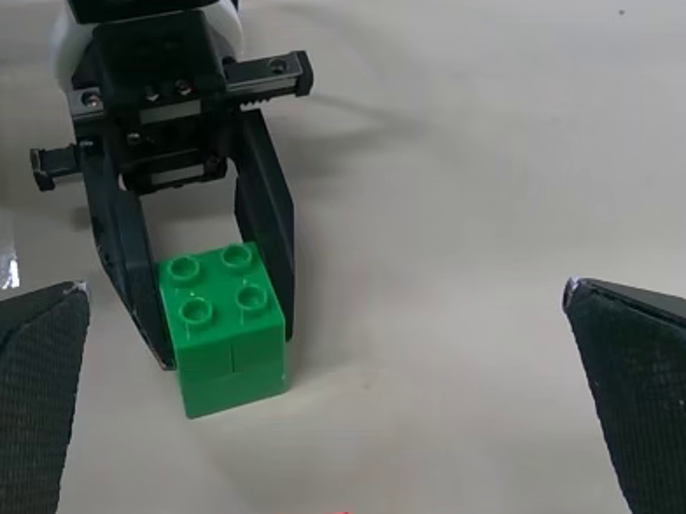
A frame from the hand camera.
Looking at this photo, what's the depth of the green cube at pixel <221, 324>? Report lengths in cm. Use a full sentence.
The green cube at pixel <221, 324> sits 17.7 centimeters from the camera.
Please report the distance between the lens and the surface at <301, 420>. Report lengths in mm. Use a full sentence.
In camera coordinates, the surface at <301, 420> has a depth of 199 millimeters.
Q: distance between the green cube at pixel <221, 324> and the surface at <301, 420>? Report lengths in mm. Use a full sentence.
The direct distance between the green cube at pixel <221, 324> and the surface at <301, 420> works out to 41 millimeters.
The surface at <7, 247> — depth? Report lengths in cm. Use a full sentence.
The surface at <7, 247> sits 23.3 centimeters from the camera.
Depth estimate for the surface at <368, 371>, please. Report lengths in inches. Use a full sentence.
The distance between the lens and the surface at <368, 371> is 8.3 inches.
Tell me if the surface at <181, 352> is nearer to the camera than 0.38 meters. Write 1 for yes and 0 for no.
1
